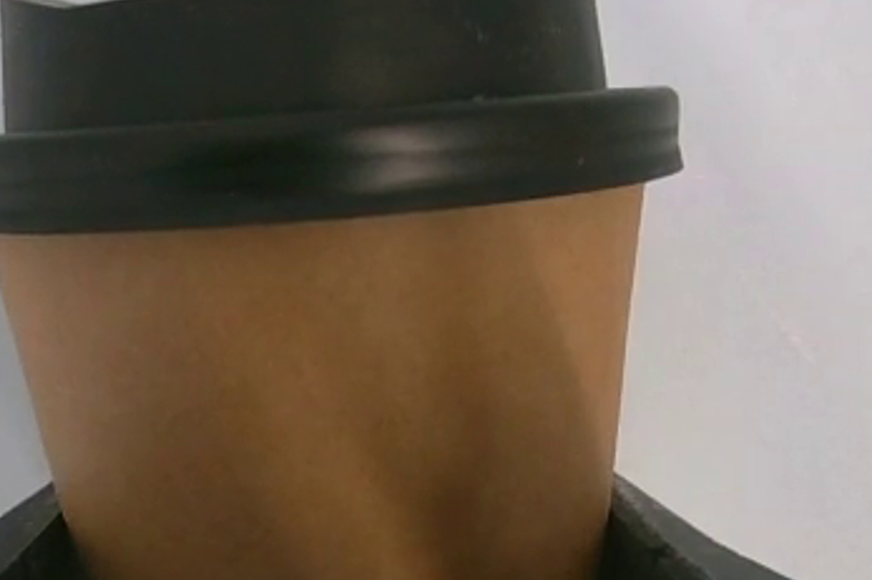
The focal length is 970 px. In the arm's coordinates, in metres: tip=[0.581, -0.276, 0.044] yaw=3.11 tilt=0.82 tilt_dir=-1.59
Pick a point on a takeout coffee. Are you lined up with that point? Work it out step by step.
Takeout coffee: pixel (322, 493)
Spot straight below the gripper: (345, 474)
Gap right in the image ≈ -0.001 m
Gap up in the image ≈ 0.007 m
Image right, in the arm's axes = (cos(yaw), sin(yaw)) = (cos(3.11), sin(3.11)) = (-1.000, 0.032)
Image up, in the arm's axes = (-sin(yaw), cos(yaw)) = (-0.032, -1.000)
Move = gap right × image right + gap up × image up = -0.001 × (-1.000, 0.032) + 0.007 × (-0.032, -1.000) = (0.001, -0.007) m
New position = tip + move = (0.581, -0.276) + (0.001, -0.007) = (0.582, -0.283) m
Length of the move = √(0.001² + (-0.007)²) = 0.007 m
Lined up (within 0.02 m)? 0.007 < 0.02, so yes
